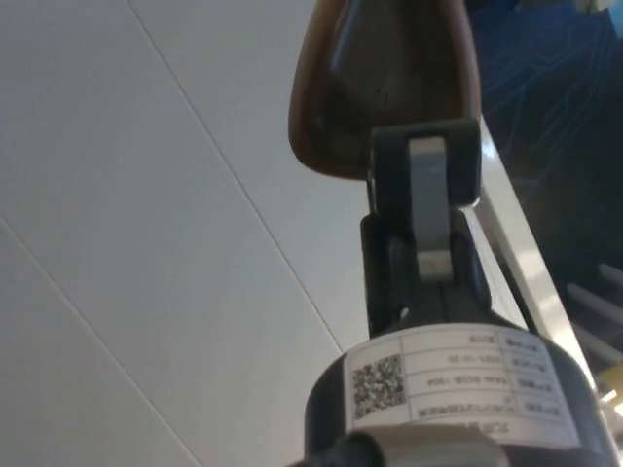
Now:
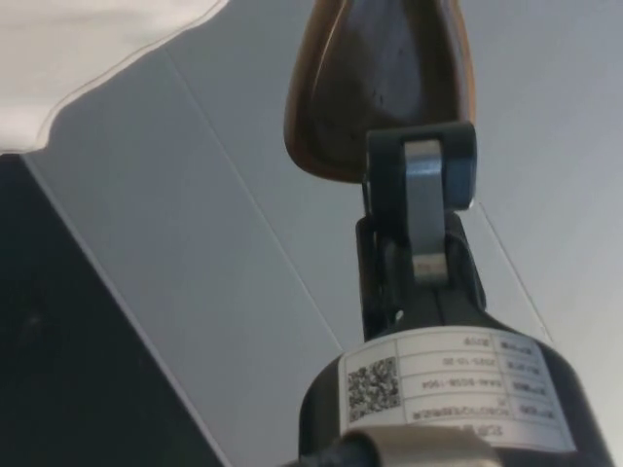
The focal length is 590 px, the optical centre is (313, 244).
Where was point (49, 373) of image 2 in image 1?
out of view
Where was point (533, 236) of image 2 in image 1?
[302, 234]
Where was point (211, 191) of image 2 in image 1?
out of view
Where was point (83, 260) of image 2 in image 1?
out of view
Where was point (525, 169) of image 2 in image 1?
[289, 172]
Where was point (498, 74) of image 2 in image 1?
[257, 83]
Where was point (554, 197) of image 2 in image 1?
[316, 196]
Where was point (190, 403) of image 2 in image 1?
out of view
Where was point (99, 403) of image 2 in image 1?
out of view
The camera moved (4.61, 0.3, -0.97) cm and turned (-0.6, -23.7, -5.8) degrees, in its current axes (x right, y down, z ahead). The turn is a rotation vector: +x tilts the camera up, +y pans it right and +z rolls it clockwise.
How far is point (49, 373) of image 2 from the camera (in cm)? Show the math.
Match in image 1: out of view, so can't triangulate
Depth ≈ 136.4 cm
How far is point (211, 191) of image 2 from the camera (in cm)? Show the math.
Match in image 1: out of view, so can't triangulate
Depth ≈ 118.1 cm
